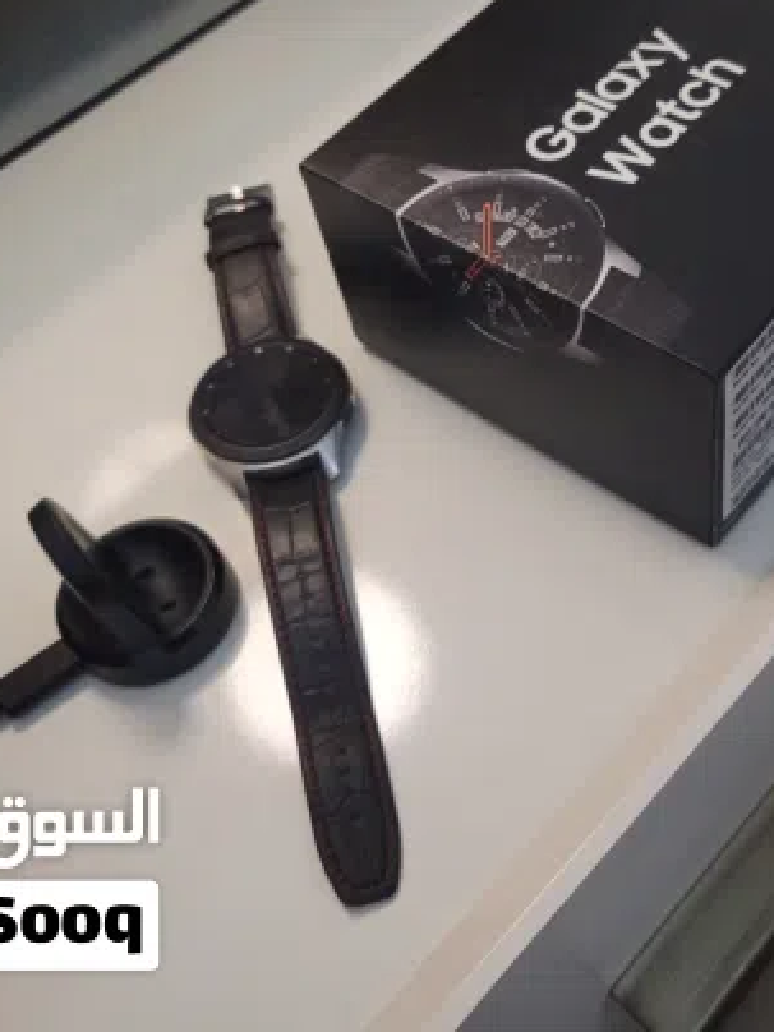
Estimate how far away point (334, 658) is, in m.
0.283
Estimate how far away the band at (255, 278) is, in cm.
37.2
